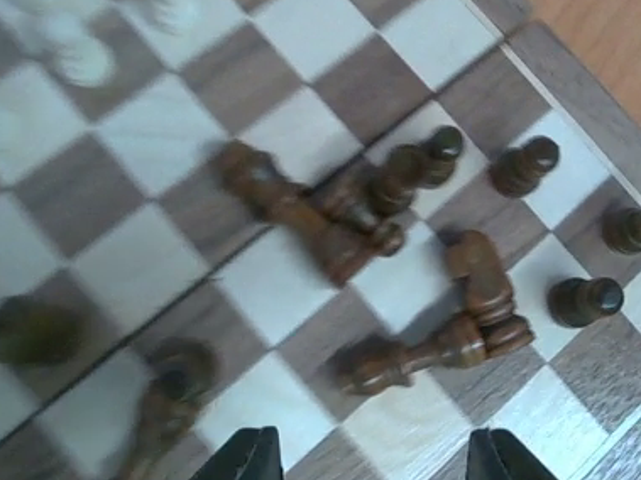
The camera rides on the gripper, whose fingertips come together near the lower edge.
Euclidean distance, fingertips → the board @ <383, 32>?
Approximately 162 mm.
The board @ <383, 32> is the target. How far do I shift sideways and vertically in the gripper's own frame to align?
2 mm right and 39 mm up.
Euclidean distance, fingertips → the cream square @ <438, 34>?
Approximately 165 mm.
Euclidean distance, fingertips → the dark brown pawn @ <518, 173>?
Approximately 127 mm.
